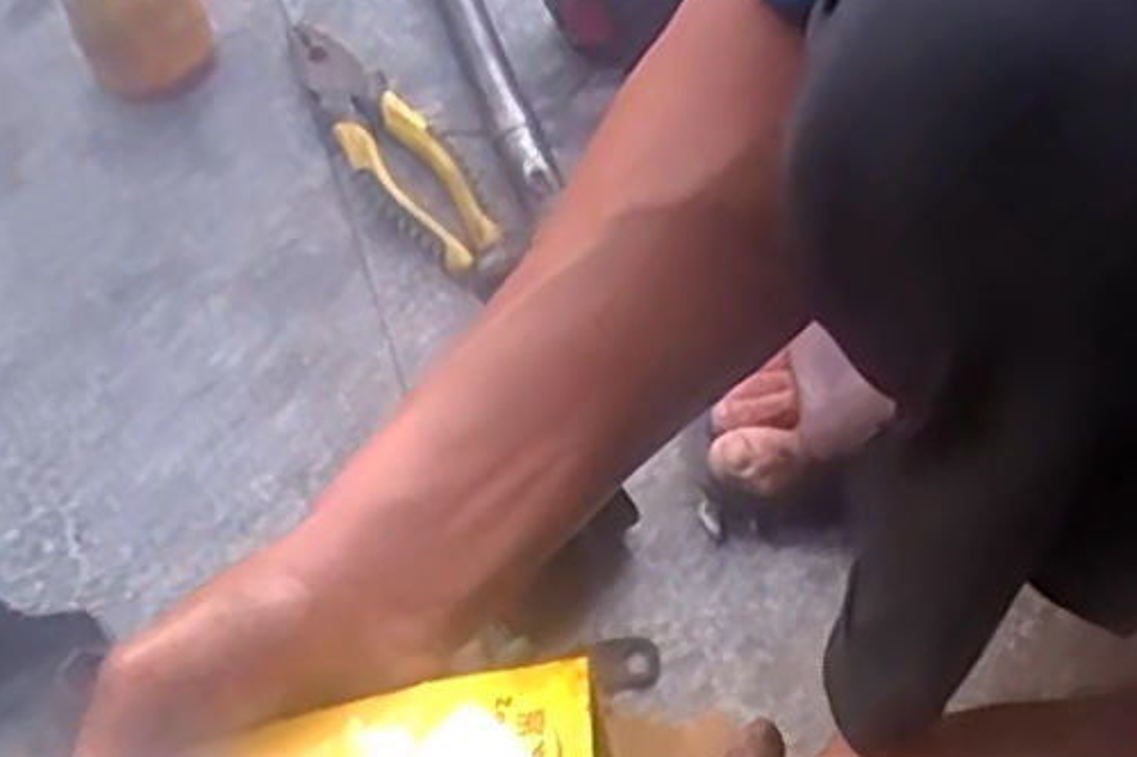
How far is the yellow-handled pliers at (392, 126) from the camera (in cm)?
66.7
